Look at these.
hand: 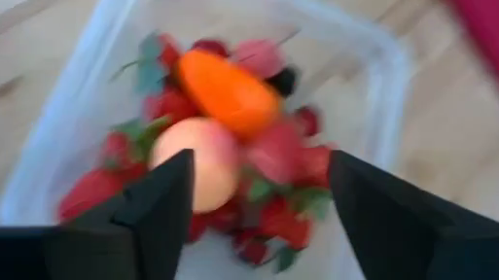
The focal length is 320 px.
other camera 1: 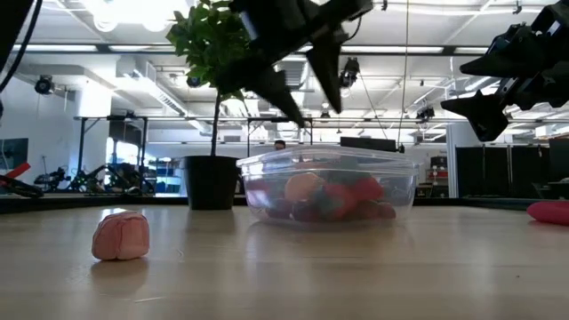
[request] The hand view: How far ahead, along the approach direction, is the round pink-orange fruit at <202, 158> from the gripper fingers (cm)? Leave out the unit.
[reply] 7.6
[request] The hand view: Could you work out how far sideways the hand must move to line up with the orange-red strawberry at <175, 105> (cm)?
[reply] left 5.0
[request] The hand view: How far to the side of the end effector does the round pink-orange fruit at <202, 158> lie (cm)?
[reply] left 3.0
